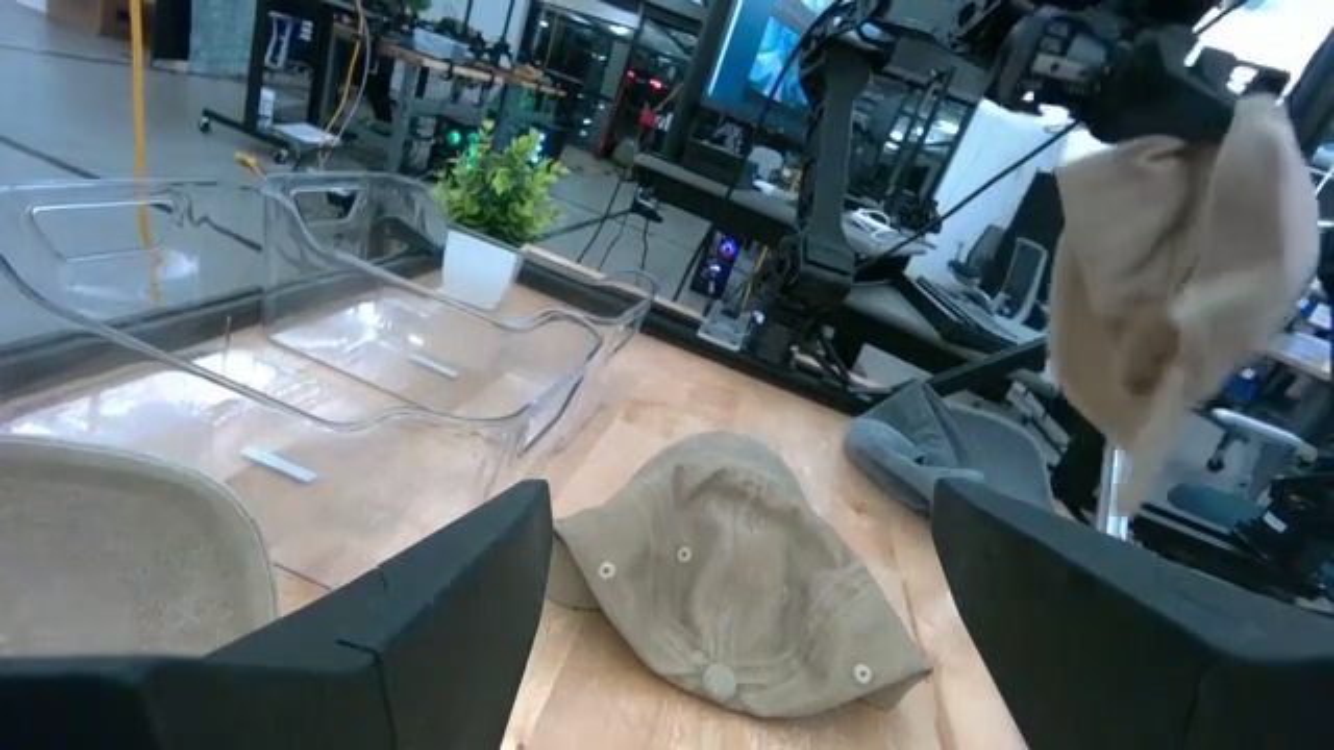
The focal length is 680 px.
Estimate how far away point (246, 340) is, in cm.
44.9
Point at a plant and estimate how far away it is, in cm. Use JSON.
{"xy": [492, 186], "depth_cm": 62.6}
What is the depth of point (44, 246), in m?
0.324
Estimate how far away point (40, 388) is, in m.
0.337
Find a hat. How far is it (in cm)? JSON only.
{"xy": [724, 580], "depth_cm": 31.9}
